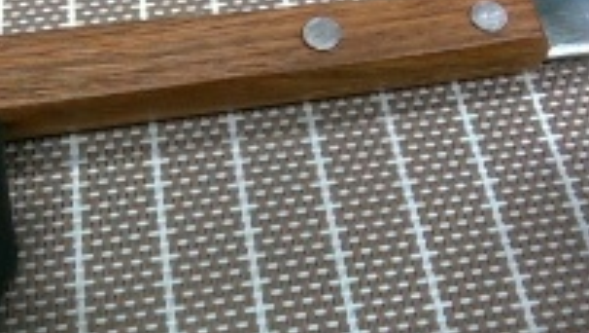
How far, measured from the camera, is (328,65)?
3.87 inches

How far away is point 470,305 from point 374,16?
0.047m

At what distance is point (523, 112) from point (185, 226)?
0.060m

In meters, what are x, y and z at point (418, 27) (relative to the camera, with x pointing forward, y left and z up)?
(0.101, -0.020, 0.022)

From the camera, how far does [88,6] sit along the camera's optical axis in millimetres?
113

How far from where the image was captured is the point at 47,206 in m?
0.099

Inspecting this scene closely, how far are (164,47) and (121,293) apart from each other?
3.8 cm

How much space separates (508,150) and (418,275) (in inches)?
1.05

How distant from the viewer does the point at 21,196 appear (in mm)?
100

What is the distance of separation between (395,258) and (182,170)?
36 mm

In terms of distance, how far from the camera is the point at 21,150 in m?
0.102

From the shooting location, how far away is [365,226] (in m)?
0.100

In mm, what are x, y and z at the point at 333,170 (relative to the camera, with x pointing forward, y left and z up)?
(103, -6, -1)

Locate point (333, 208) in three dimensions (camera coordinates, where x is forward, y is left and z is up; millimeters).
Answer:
(101, -6, -7)

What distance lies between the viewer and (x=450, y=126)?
10.7 cm

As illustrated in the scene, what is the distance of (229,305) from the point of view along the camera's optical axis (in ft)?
0.312

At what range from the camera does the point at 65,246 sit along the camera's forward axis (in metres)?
0.097
